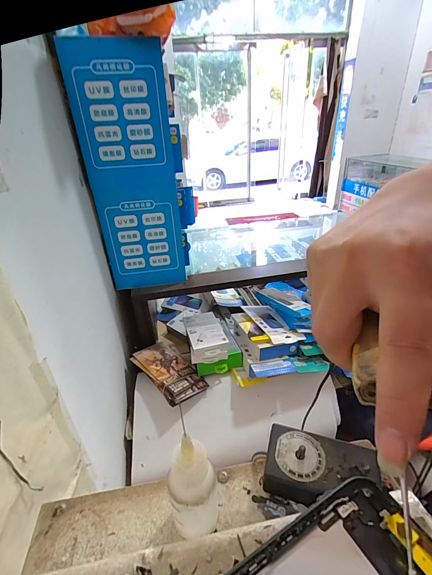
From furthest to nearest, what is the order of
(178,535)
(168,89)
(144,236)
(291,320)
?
(291,320) > (144,236) > (168,89) > (178,535)

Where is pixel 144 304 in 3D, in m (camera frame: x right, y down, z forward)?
(-0.218, 0.053, 0.870)

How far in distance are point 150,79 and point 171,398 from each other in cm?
76.8

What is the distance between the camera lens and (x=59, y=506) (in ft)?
0.788

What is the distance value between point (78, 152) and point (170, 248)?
1.055ft

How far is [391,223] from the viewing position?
0.149m

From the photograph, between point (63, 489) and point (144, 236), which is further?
point (144, 236)

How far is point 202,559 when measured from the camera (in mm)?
153

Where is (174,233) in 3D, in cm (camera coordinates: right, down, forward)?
(-11.9, -15.5, 82.0)

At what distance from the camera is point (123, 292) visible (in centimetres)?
87.6

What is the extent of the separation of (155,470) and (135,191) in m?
0.716

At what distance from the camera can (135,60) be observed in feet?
1.976

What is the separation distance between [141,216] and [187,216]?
144 millimetres

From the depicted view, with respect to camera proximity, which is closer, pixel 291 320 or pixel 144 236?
pixel 144 236

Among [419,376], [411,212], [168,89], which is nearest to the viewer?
[419,376]

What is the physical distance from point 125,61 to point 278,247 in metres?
0.899

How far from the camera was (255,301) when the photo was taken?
1.106 metres

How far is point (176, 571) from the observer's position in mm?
149

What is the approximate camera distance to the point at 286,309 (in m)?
0.893

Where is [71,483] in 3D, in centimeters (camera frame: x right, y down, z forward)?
(-21.8, 29.6, 42.7)

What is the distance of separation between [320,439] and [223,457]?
1.945 feet

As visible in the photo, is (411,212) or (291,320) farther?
(291,320)

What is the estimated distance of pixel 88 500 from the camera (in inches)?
9.60
